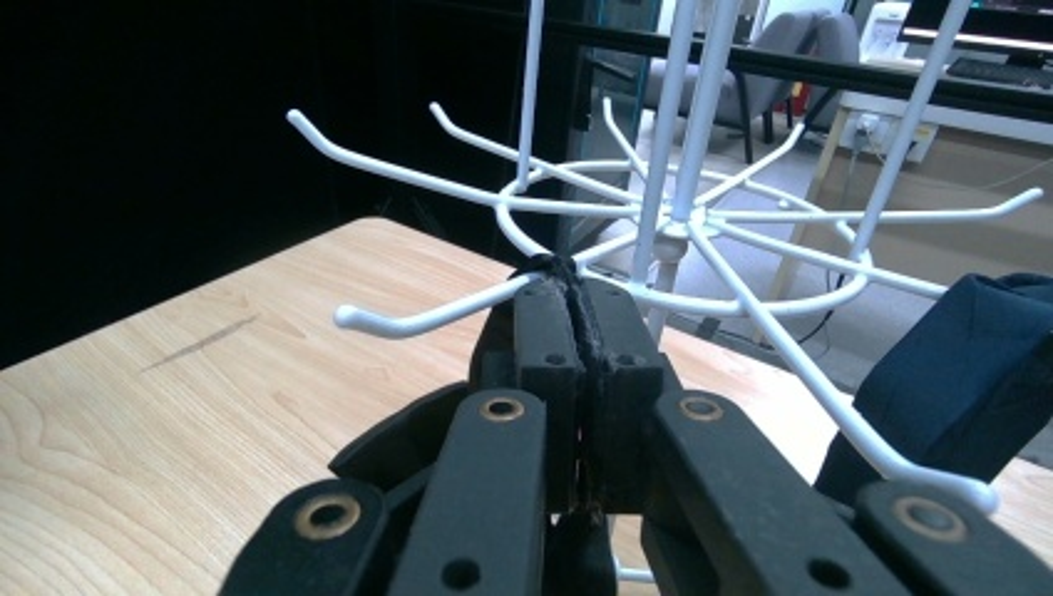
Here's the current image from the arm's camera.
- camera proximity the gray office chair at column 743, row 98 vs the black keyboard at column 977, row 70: the black keyboard
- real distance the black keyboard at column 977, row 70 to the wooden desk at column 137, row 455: 168.6 cm
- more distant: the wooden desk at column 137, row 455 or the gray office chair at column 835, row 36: the gray office chair
